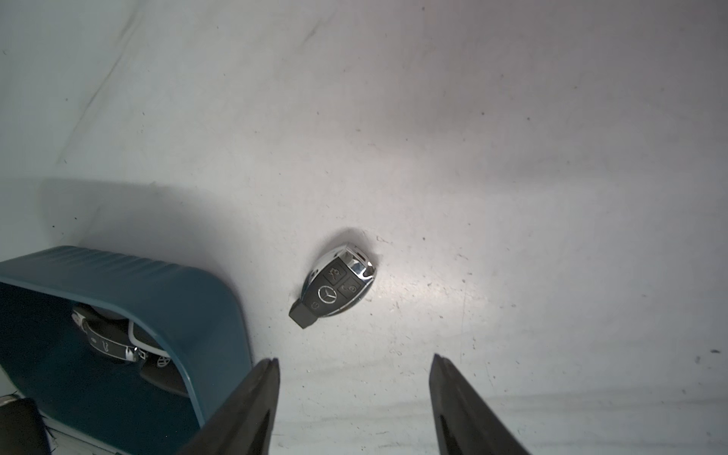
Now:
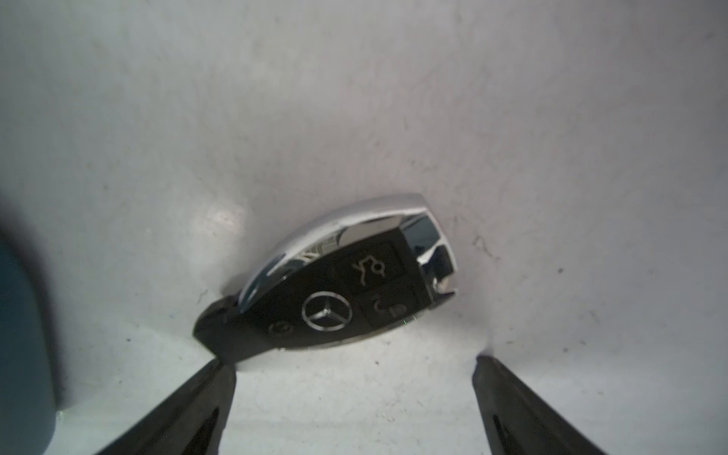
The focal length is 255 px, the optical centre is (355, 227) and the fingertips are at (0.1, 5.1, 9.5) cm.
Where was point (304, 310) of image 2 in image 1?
[319, 295]
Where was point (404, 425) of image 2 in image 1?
[409, 357]
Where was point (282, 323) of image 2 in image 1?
[314, 303]
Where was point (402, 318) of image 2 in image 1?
[359, 291]
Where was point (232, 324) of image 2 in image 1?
[298, 307]
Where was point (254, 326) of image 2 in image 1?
[305, 306]
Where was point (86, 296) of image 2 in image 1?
[252, 308]
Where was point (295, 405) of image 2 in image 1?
[346, 352]
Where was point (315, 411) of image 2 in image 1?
[357, 354]
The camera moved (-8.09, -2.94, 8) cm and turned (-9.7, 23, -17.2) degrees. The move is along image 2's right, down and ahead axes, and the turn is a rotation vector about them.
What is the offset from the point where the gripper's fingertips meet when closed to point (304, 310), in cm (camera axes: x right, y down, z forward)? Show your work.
Same point in image 1: (319, 295)
Lens distortion: small
Corrected for the turn = (319, 295) rotated by (9.7, -23, 17.2) degrees = (190, 226)
Parallax in x = 190 − 304 = -114 px
Pixels from centre = 190 − 355 = -165 px
Depth = (focal length × move right − pixels from centre × move ahead) ÷ parallax = (255 × (-8.09) − (-165) × 8) ÷ (-114) = (-2062.95 − (-1320)) ÷ (-114) = -742.95 ÷ (-114) = 6.5 cm
Right of the camera = (x − centre x) × depth ÷ focal length = (304 − 355) × 6.5 ÷ 255 = -1.3 cm
Down from the camera = (y − centre y) × depth ÷ focal length = (310 − 227) × 6.5 ÷ 255 = 2.1 cm
From the fingertips = (right, down, depth) − fingertips = (-1.3, 2.1, 6.5) − (0.1, 5.1, 9.5) = (-1.4, -3.0, -3.0) cm
Would closing now pinch that exact spot? no
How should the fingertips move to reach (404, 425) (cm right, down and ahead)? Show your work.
Same point in image 1: (409, 357)
Lens distortion: small
Corrected for the turn = (409, 357) rotated by (9.7, -23, 17.2) degrees = (273, 303)
Parallax in x = 273 − 404 = -131 px
Pixels from centre = 273 − 355 = -82 px
Depth = (focal length × move right − pixels from centre × move ahead) ÷ parallax = (255 × (-8.09) − (-82) × 8) ÷ (-131) = (-2062.95 − (-656)) ÷ (-131) = -1406.95 ÷ (-131) = 10.7 cm
Right of the camera ≈ 2.1 cm
Down from the camera ≈ 7.8 cm
From the fingertips = (right, down, depth) − fingertips = (2.1, 7.8, 10.7) − (0.1, 5.1, 9.5) = (2.0, 2.7, 1.2) cm
Would closing now pinch that exact spot? no
